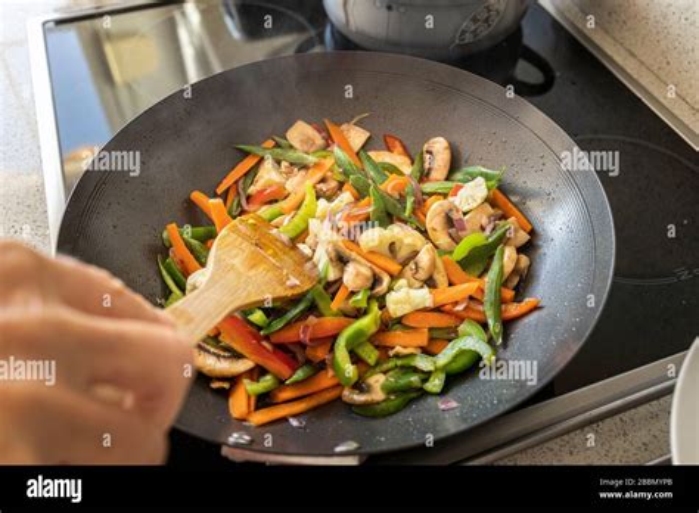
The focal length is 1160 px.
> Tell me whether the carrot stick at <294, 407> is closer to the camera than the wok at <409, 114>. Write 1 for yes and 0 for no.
1
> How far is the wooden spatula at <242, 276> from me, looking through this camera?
0.638 metres
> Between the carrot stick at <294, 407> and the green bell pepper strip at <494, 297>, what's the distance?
0.131 metres
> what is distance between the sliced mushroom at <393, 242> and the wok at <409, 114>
0.125 metres
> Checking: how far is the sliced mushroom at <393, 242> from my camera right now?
0.677 metres
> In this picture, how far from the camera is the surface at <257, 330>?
0.662 metres
